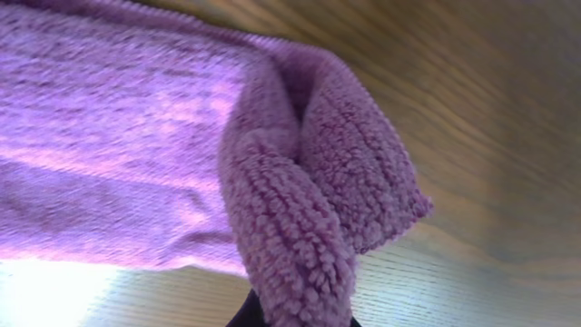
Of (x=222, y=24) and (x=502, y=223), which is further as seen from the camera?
(x=502, y=223)

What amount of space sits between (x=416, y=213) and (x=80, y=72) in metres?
0.135

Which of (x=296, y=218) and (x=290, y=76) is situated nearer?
(x=296, y=218)

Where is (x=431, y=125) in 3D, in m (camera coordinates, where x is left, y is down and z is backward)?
(-0.084, -0.021, -0.171)

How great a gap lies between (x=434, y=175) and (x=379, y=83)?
75 millimetres

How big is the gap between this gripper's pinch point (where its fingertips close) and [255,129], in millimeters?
51

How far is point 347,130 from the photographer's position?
0.340 feet

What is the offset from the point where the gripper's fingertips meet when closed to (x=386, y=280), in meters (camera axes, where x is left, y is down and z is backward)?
(-0.071, 0.050, -0.117)

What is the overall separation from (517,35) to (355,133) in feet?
0.442

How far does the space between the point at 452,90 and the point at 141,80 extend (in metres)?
0.160

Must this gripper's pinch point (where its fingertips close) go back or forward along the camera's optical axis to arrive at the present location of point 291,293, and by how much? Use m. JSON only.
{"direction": "back", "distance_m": 0.030}

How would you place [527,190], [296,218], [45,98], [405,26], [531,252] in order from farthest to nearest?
[531,252] > [527,190] > [405,26] > [45,98] > [296,218]

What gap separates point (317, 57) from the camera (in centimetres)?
13.5

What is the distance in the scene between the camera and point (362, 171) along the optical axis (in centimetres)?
9.5

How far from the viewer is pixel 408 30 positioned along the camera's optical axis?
5.77 inches

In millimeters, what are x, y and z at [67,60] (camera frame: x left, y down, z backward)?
(85, -39, -113)

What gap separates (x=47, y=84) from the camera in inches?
4.51

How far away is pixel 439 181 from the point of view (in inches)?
7.42

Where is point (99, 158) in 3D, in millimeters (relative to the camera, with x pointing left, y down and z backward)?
(85, -2, -131)

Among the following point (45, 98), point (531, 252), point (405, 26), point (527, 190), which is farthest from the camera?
point (531, 252)

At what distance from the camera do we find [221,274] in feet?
0.577

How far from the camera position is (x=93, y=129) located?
125mm

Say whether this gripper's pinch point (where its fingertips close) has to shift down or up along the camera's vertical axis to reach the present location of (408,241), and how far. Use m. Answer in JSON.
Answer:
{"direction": "down", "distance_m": 0.020}

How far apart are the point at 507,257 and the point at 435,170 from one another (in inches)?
4.82

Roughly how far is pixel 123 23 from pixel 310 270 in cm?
11.7

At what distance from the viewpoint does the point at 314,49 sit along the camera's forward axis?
13.6 centimetres

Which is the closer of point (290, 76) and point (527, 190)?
point (290, 76)
